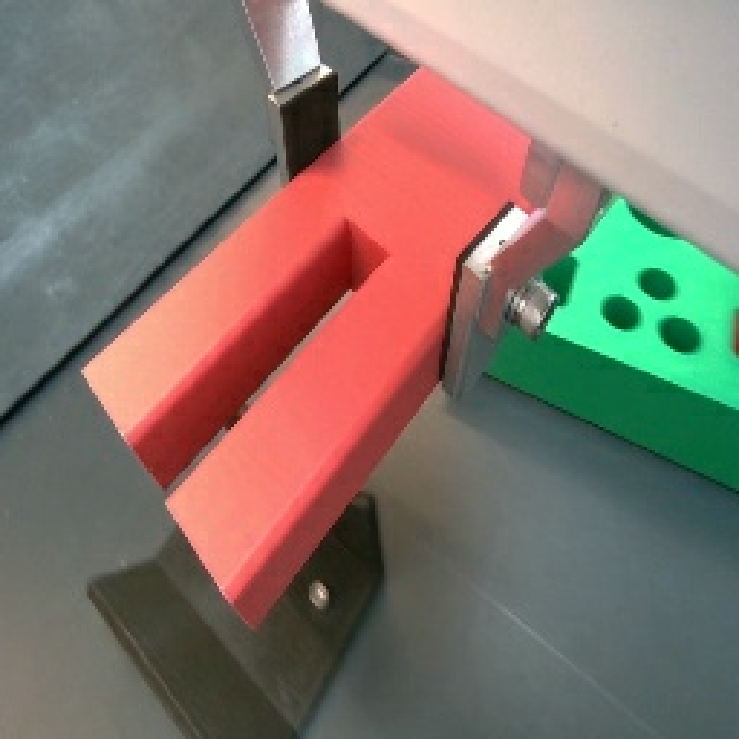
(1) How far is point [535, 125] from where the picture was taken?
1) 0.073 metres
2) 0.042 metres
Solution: 1)
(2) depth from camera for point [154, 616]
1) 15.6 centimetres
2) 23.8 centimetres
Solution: 2)
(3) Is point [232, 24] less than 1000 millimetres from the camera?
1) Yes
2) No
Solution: 1)
